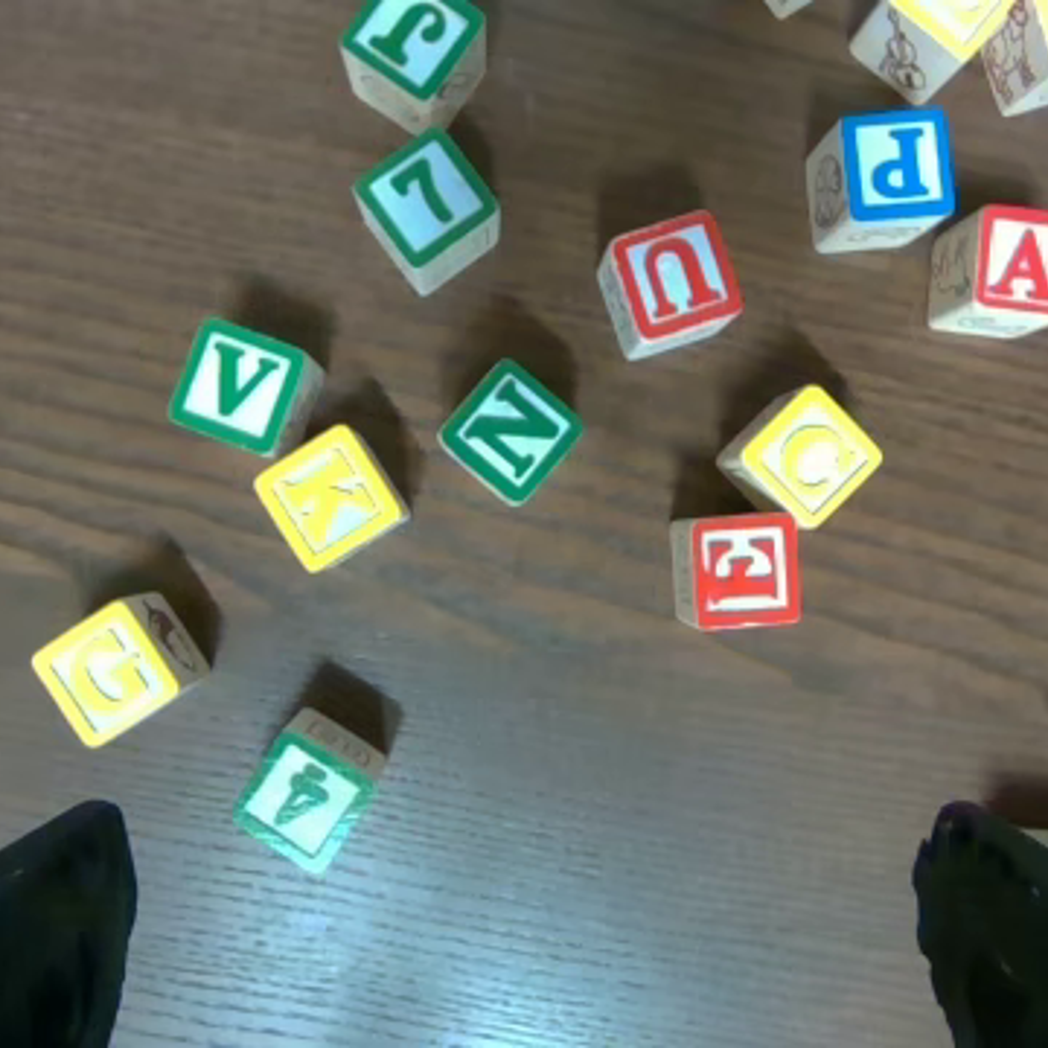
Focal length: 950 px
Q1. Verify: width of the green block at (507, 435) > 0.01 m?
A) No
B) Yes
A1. B

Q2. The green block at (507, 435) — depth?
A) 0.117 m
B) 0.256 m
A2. B

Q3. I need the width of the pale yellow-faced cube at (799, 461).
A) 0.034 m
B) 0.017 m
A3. A

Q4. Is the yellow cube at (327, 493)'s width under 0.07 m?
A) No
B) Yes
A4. B

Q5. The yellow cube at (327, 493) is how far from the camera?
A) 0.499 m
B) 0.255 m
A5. B

